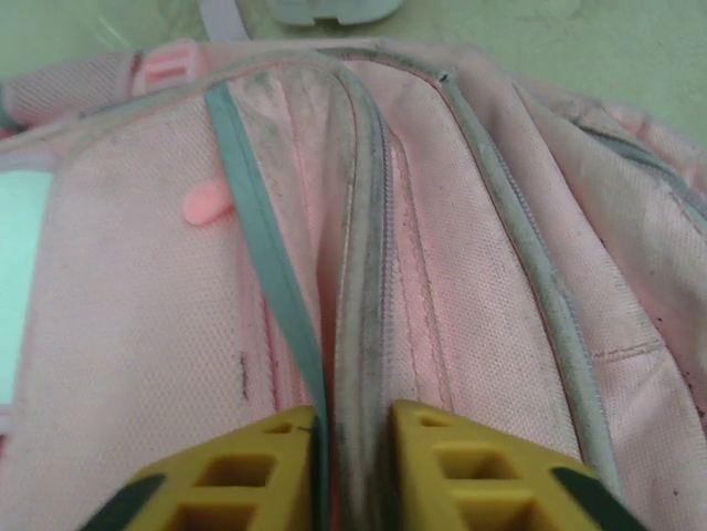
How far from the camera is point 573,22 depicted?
8.84 inches

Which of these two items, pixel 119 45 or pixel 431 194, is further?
pixel 119 45

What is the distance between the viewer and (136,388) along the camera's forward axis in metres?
0.11

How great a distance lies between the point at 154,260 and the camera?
12.1 centimetres

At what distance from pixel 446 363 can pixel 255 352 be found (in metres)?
0.05

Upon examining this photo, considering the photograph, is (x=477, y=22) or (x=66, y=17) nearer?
(x=477, y=22)

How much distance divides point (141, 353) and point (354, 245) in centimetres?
6.3

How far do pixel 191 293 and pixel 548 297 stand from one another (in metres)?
0.09

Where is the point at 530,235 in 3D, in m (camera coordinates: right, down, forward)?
(0.049, -0.008, 0.118)

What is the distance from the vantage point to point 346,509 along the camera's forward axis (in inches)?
3.19

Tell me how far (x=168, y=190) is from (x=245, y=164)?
1.12 inches

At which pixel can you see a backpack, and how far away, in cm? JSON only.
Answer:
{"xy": [122, 332], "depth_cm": 11.6}

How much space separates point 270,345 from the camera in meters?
0.11

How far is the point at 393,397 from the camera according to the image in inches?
3.68

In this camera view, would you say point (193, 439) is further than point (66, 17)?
No

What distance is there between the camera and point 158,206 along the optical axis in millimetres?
127

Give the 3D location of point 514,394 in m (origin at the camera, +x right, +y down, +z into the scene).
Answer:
(0.039, 0.030, 0.102)

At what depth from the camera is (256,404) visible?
4.04 inches
